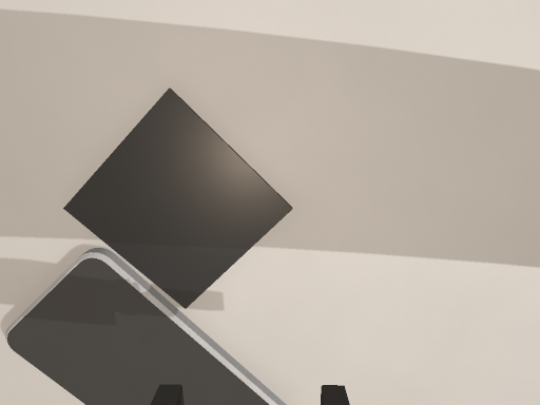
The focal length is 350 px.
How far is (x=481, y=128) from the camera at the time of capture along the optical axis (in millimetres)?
146

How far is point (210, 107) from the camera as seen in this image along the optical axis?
14.3 cm

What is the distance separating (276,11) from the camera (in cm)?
13.3

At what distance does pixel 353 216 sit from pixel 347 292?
3.8 cm

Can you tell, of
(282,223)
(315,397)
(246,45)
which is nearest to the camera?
(246,45)

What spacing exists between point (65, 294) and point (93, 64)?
0.100 metres

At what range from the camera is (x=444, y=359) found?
0.178 meters

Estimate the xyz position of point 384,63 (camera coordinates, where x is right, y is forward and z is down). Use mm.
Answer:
(45, 139, -55)

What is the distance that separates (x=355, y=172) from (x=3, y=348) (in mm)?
192

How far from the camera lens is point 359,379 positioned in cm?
18.1

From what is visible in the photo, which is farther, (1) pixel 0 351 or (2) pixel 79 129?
(1) pixel 0 351

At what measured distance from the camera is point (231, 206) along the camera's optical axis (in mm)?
152

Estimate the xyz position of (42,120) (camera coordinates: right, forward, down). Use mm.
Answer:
(-94, 145, -34)

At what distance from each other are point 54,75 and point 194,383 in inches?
5.94

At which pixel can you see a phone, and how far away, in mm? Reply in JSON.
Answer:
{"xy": [124, 341], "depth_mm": 165}

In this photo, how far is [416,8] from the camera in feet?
0.437

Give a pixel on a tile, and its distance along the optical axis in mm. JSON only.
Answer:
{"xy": [177, 201], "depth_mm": 152}

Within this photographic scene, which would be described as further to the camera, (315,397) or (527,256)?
(315,397)

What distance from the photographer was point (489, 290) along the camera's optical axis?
0.167 meters
